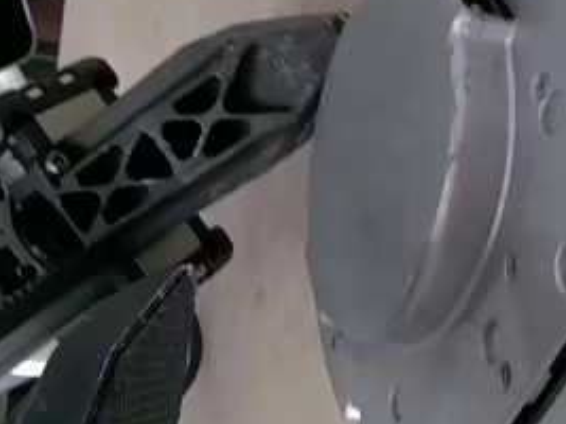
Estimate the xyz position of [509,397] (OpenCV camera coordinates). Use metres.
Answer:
(0.024, 0.019, 0.086)

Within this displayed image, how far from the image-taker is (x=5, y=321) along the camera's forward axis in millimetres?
154

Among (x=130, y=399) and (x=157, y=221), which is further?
(x=157, y=221)

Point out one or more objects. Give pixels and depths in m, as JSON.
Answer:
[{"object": "silver lid", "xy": [422, 153], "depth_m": 0.094}]

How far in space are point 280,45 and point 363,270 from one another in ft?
0.176

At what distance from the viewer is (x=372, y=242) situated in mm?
106

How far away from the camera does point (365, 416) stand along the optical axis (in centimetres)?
11.2

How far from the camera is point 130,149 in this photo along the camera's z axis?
6.26 inches

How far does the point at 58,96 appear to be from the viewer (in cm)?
17.9

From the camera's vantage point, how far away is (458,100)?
0.089 metres

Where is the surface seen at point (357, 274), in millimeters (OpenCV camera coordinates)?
(10, 8, 110)

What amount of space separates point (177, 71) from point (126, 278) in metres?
0.042

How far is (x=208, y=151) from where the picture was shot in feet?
0.512

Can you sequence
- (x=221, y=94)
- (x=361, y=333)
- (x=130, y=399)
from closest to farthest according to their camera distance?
(x=130, y=399) < (x=361, y=333) < (x=221, y=94)

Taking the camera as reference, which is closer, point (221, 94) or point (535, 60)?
point (535, 60)

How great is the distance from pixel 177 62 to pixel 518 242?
0.082 metres

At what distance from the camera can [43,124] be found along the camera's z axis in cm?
17.5
